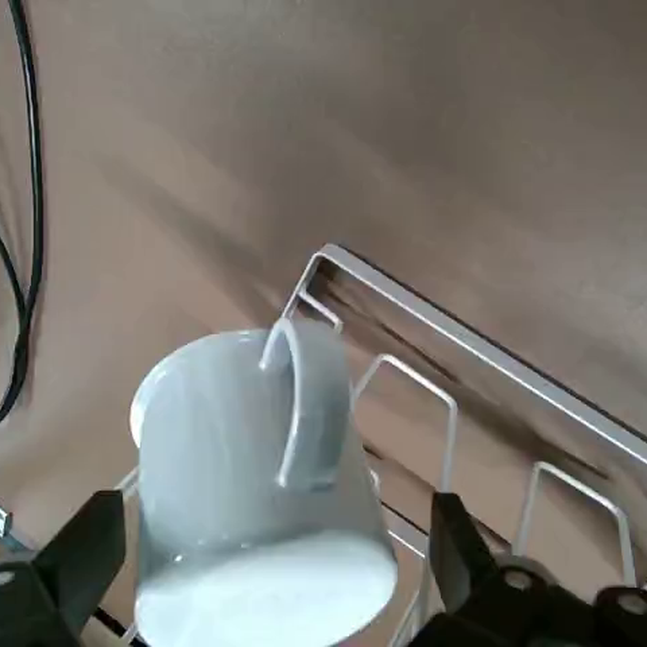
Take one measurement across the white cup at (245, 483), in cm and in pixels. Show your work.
Actual size ≈ 5.9 cm
Edge pixels: (138, 486), (372, 481)
Size in pixels = √((372 − 138)² + (486 − 481)²) = 234 px
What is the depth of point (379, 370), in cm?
26.5
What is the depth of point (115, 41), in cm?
24.9
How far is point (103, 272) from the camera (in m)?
0.319
